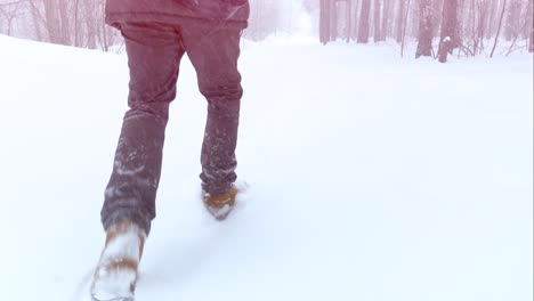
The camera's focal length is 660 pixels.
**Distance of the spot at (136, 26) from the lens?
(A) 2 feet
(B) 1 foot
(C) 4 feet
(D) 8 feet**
(D) 8 feet

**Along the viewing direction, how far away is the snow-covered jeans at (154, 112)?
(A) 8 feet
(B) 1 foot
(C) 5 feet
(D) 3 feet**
(A) 8 feet

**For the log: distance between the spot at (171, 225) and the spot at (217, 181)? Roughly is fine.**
1 foot

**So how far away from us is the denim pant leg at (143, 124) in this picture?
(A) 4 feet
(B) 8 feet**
(B) 8 feet

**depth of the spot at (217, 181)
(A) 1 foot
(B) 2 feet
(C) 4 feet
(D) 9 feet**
(D) 9 feet

